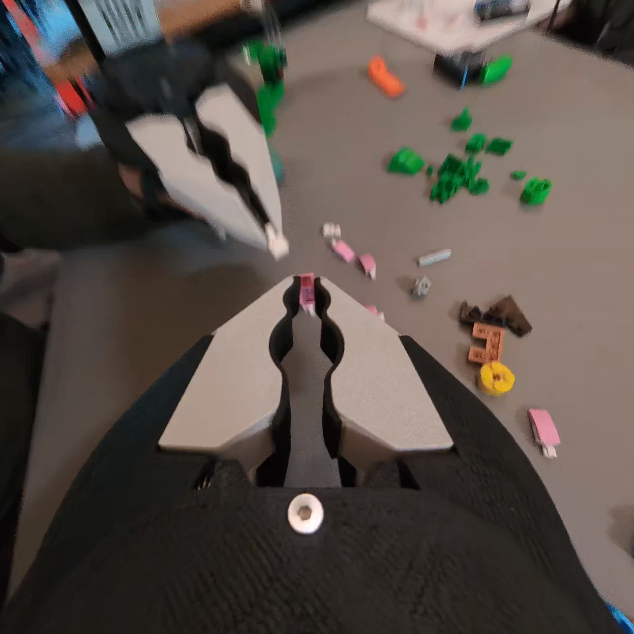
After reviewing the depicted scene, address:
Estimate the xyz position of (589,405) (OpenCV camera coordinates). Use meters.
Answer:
(0.139, 0.045, 0.161)

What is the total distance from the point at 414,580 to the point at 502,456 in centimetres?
3.3

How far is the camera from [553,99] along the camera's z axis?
0.897 ft

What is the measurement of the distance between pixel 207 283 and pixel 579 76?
0.40 m

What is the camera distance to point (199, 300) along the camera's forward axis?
9.69 inches

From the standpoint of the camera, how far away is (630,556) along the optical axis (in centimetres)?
13.3

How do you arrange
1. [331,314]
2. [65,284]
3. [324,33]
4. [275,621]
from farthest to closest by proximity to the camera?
[324,33], [65,284], [331,314], [275,621]

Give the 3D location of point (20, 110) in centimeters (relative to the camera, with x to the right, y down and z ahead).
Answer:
(-282.3, -196.2, 266.9)

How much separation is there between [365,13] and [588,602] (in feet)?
2.13

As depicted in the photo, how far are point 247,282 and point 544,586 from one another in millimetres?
230

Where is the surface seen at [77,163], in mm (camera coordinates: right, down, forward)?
(-219, -141, 260)

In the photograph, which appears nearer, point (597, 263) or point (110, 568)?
point (110, 568)

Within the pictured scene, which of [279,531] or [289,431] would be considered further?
[289,431]

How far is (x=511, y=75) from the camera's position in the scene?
30.2 cm

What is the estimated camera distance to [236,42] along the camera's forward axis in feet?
1.64

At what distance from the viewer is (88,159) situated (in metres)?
0.26

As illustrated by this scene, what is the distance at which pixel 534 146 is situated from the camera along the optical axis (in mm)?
252

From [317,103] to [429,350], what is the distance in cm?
33.1

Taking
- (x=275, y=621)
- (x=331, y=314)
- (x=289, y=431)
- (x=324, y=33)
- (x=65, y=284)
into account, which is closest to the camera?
(x=275, y=621)

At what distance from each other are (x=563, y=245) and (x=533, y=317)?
6.2cm

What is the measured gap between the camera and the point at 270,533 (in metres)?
0.05

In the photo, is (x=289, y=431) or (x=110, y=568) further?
(x=289, y=431)

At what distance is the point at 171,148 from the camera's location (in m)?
0.15
